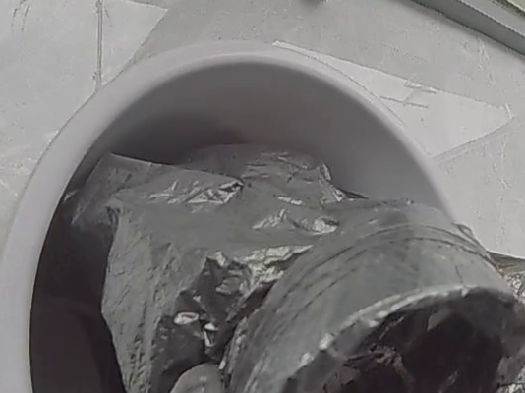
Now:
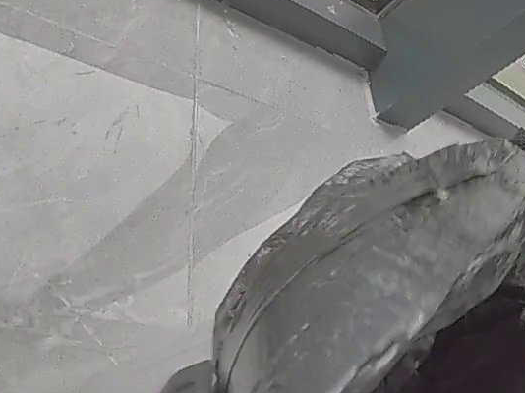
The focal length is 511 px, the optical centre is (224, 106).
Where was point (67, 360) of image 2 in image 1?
out of view
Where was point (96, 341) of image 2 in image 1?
[12, 193]
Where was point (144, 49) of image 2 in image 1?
out of view
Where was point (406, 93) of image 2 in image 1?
out of view
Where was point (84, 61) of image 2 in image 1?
out of view
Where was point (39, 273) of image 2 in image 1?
out of view
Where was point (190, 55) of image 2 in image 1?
out of view
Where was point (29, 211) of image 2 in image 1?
out of view
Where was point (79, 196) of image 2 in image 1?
out of view
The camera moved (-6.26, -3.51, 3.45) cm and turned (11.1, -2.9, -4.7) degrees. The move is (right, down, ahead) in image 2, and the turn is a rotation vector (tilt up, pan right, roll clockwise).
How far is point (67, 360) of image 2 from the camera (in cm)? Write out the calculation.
Same point in image 1: out of view, so can't triangulate
Depth: about 30.0 cm
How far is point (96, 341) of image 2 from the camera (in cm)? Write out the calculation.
Same point in image 1: (12, 193)
Lens distortion: too large to triangulate
Depth: about 31.7 cm
